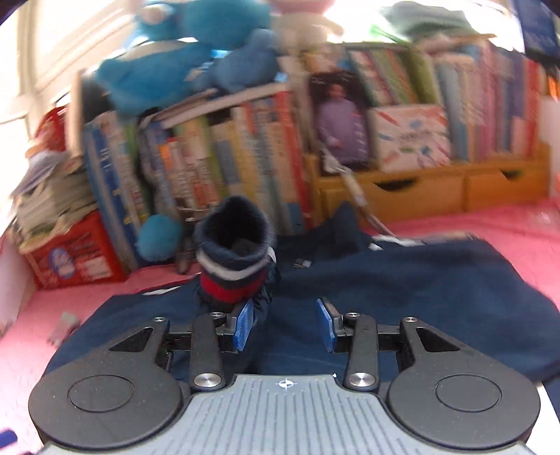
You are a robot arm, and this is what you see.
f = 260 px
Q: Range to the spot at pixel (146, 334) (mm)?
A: Its depth is about 78 millimeters.
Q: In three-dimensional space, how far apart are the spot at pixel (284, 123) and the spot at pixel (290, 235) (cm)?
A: They're about 18.1 centimeters apart.
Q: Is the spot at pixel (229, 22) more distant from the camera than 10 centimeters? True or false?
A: True
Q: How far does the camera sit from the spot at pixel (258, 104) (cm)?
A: 34.6 centimeters from the camera.
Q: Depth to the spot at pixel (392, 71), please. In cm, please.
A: About 33.9 centimeters.
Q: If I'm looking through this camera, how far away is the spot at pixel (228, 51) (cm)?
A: About 32.2 centimeters.
